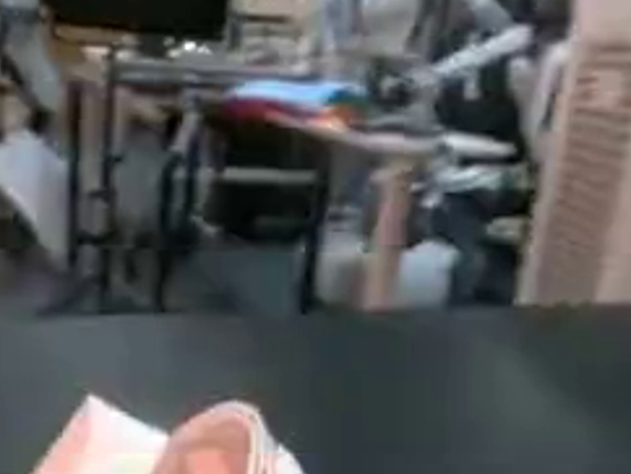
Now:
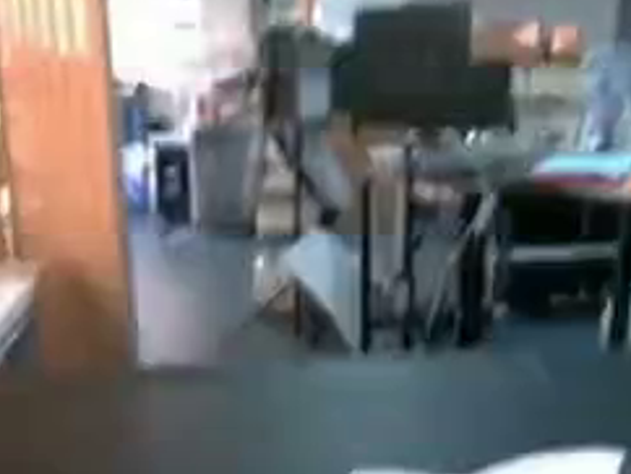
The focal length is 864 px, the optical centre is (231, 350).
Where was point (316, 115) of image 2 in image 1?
[23, 5]
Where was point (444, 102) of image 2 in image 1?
[154, 9]
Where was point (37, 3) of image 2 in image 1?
out of view
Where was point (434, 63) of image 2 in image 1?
out of view
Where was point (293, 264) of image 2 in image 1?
out of view
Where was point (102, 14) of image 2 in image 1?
out of view
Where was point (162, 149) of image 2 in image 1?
out of view
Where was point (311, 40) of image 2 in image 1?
out of view
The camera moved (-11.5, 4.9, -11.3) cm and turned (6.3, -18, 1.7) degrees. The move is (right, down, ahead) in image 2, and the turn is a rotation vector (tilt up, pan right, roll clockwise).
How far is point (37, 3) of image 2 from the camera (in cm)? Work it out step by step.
Same point in image 1: out of view, so can't triangulate
Depth ≈ 120.6 cm
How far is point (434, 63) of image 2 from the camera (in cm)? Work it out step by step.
Same point in image 1: out of view, so can't triangulate
Depth ≈ 242.5 cm
